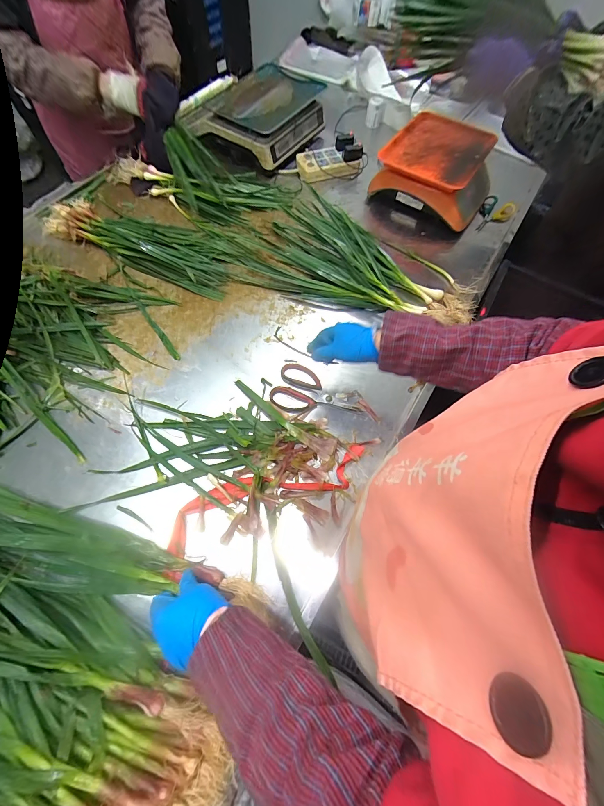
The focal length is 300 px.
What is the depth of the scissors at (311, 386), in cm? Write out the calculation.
Opposite edges: (280, 369), (369, 413)
Actual size across the line of sight ≈ 20.2 cm
Size in the image = √((369 - 280)² + (413 - 369)²) = 99 px
Depth = focal length × actual size / size in the image = 300 × 20.2 / 99 = 61.2 cm
